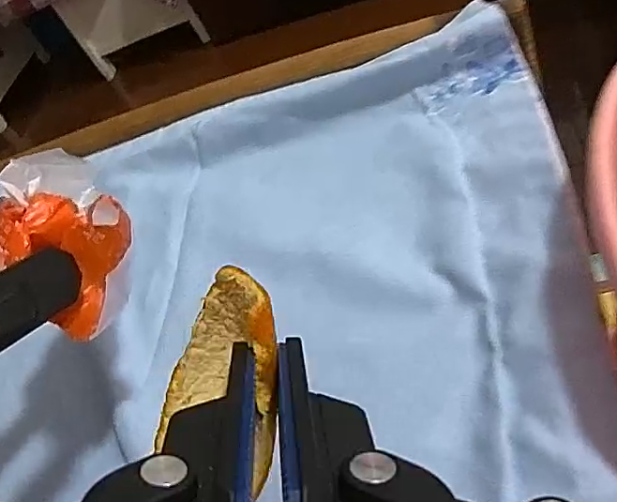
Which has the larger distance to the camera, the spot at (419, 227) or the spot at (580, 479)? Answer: spot at (419, 227)
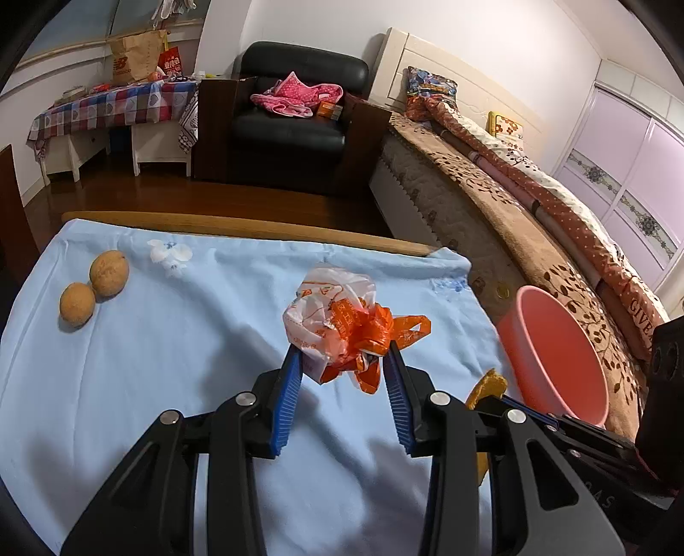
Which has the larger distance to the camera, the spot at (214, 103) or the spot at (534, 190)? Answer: spot at (214, 103)
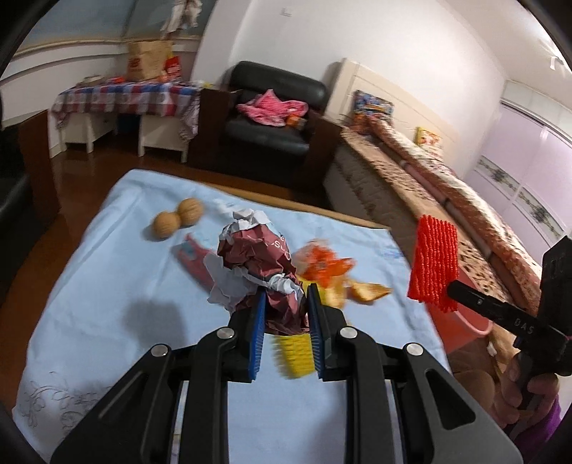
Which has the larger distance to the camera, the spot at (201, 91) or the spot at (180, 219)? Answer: spot at (201, 91)
